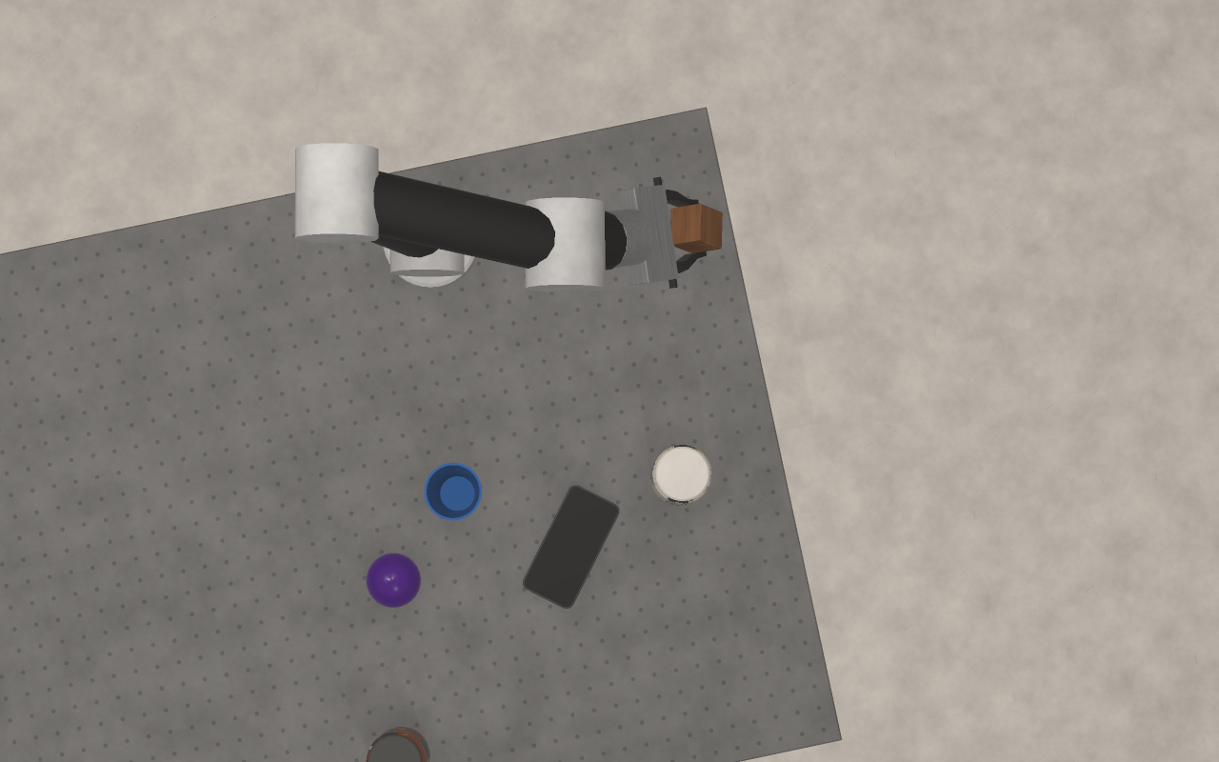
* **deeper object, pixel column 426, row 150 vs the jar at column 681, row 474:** pixel column 426, row 150
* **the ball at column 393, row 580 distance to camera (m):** 3.33
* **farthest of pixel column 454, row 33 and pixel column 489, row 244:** pixel column 454, row 33
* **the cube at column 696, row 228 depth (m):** 3.26
